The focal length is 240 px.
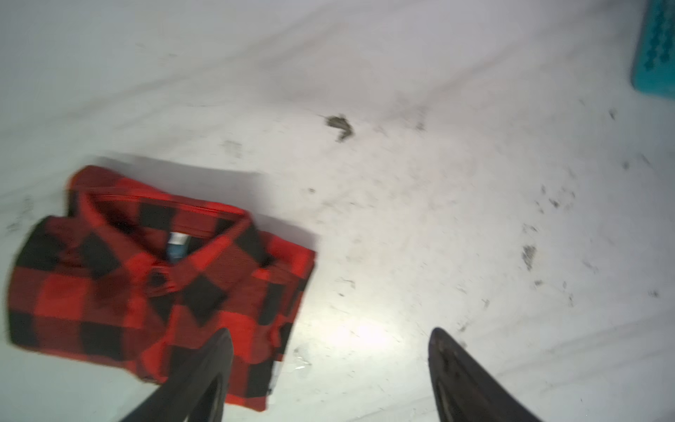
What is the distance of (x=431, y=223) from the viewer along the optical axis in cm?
26.7

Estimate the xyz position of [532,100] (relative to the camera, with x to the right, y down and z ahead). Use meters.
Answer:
(0.217, -0.109, 0.257)

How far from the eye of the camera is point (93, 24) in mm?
251

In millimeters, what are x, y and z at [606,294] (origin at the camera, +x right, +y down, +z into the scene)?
(315, 94, 272)

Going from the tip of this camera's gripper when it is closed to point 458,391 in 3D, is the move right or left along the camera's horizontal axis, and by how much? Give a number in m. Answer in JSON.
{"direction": "right", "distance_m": 0.040}

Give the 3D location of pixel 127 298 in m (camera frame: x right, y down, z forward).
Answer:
(-0.189, 0.078, 0.217)

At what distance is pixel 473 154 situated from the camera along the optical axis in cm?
26.2

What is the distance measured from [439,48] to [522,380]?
370 millimetres

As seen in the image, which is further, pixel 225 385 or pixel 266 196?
pixel 266 196

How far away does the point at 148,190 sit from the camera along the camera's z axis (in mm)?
241

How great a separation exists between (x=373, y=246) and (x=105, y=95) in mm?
332

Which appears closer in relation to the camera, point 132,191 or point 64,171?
point 132,191

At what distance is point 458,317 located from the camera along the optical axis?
275mm

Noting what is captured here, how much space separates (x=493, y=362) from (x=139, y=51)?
514 mm

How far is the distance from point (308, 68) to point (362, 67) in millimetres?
58

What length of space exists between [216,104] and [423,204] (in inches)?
9.85

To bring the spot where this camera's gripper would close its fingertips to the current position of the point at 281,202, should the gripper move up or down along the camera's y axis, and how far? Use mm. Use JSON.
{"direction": "up", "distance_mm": 56}

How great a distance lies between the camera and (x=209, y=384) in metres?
0.078

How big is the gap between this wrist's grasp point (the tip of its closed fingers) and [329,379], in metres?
0.233

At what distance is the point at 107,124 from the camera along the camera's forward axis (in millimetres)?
259

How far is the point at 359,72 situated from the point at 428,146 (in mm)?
105

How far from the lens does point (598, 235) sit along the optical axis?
0.878 feet

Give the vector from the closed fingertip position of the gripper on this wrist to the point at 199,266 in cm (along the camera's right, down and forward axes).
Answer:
(-11.8, -0.2, 11.5)

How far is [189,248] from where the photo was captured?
8.94 inches

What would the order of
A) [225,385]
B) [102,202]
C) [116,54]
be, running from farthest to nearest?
1. [116,54]
2. [102,202]
3. [225,385]

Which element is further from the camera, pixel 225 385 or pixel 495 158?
pixel 495 158

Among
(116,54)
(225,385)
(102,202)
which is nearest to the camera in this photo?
(225,385)
